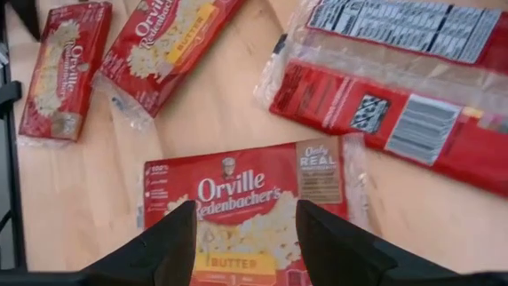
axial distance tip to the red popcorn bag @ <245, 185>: 94 mm
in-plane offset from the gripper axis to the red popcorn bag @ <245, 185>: right 6 mm, down 34 mm
